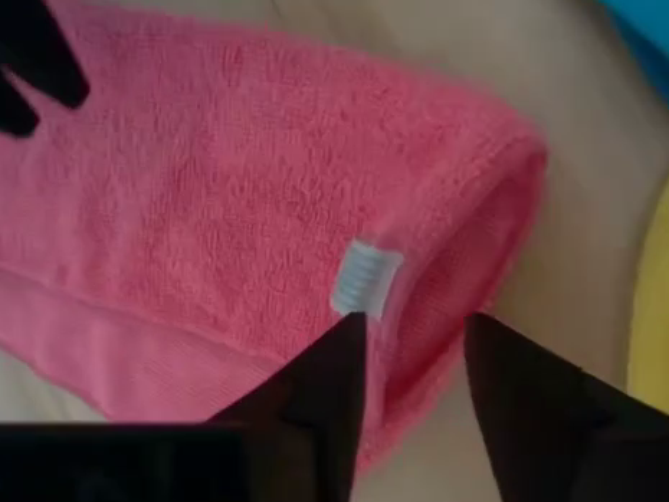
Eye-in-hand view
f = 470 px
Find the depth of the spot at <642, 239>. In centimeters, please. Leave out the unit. 12.7
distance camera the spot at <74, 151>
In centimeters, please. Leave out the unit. 21.2
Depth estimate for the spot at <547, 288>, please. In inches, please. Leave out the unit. 5.5
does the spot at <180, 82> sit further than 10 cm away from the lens Yes
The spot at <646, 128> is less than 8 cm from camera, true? No
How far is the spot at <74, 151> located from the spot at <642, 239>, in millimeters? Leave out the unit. 222
